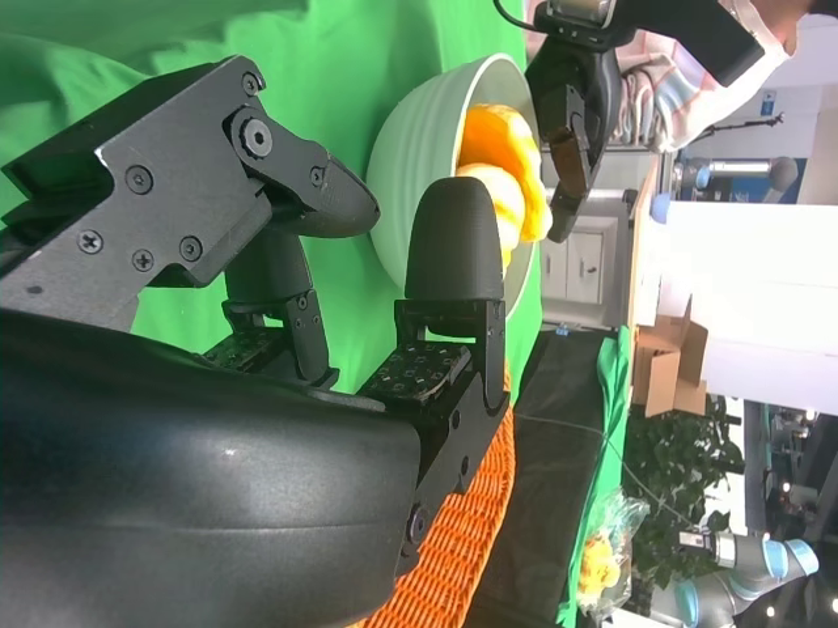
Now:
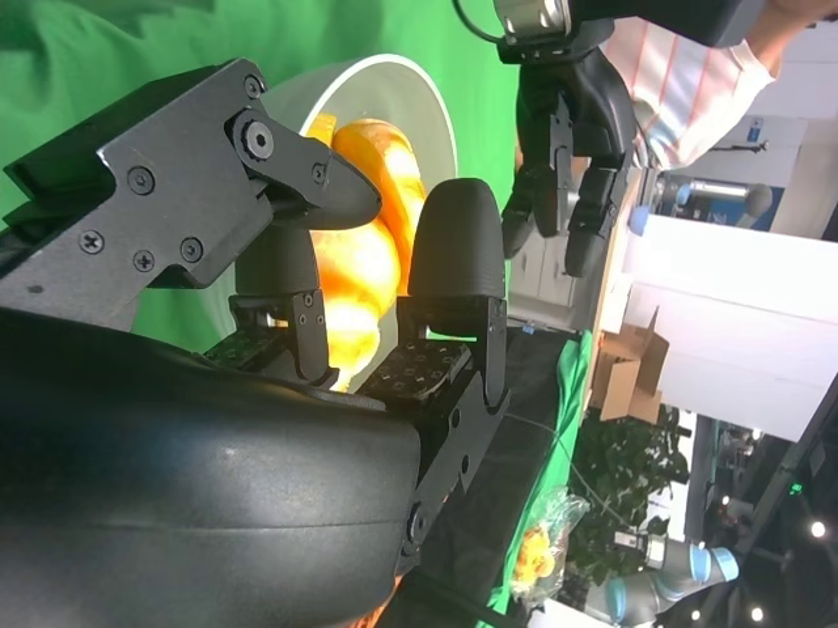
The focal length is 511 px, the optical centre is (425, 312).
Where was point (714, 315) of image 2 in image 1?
[751, 297]
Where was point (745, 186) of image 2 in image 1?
[767, 161]
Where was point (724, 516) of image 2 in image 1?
[787, 504]
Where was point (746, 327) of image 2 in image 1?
[787, 305]
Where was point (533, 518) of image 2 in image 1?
[592, 526]
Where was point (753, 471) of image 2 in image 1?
[812, 454]
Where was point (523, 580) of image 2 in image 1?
[589, 592]
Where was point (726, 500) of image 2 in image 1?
[786, 487]
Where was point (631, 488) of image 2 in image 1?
[685, 484]
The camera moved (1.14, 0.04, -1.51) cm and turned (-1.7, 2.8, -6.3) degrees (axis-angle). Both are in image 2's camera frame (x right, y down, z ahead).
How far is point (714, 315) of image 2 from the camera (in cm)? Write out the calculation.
Match in image 1: (751, 297)
Lens distortion: small
With the camera's turn undone = (751, 297) rotated by (1.7, -2.8, 6.3) degrees = (718, 316)
Shift in x = 718 − 714 = 4 px, too small to triangulate
Estimated depth ≈ 241.7 cm
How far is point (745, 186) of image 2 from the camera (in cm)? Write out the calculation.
Match in image 1: (767, 161)
Lens distortion: small
With the camera's turn undone = (767, 161) rotated by (1.7, -2.8, 6.3) degrees = (749, 186)
Shift in x = 749 − 745 = 4 px, too small to triangulate
Estimated depth ≈ 258.0 cm
